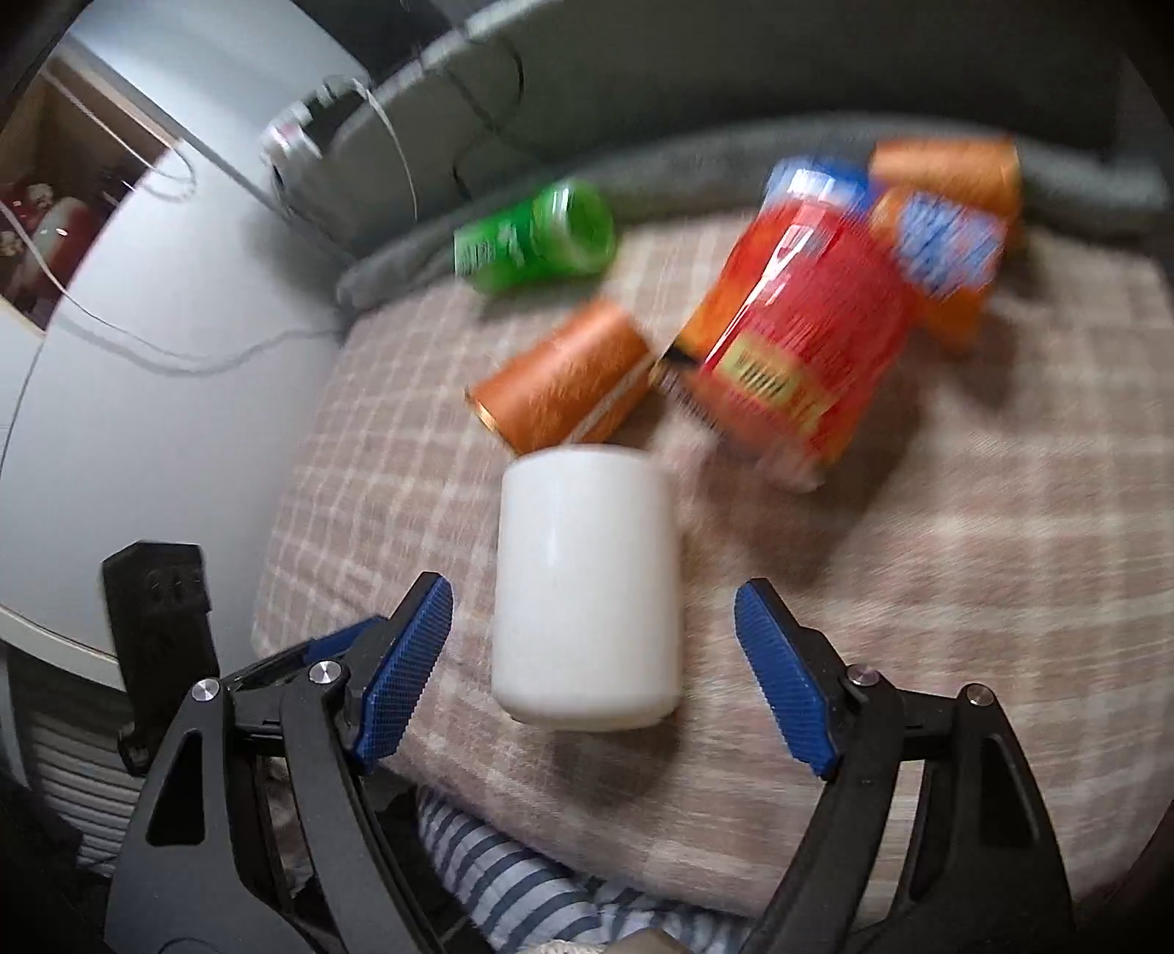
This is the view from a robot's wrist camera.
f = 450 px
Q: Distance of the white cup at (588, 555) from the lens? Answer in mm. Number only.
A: 146
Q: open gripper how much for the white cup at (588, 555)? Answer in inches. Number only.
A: 2.6
